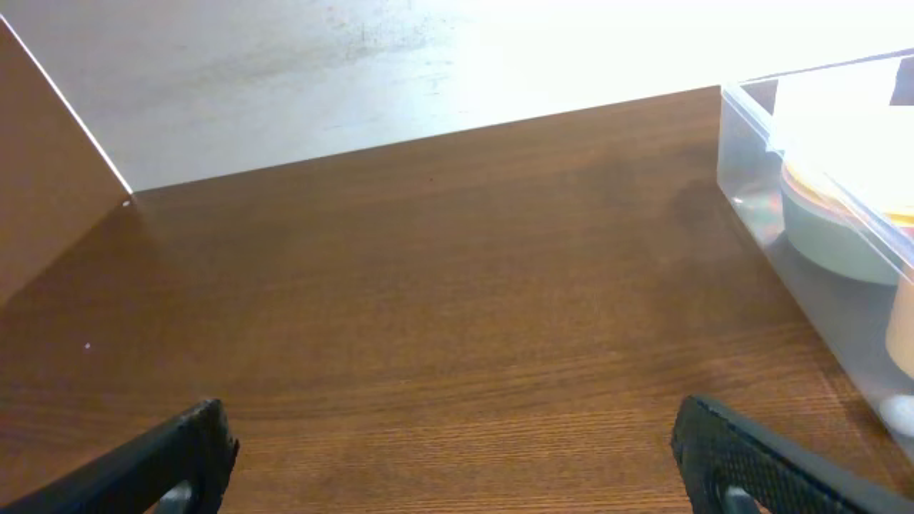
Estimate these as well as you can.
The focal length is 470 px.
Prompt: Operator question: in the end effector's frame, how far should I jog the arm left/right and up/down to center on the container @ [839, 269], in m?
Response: right 0.194, then down 0.035

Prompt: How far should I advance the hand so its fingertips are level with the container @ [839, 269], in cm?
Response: 13.7

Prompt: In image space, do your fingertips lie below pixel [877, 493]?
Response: no

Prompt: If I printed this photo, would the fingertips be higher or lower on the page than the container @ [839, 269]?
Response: lower

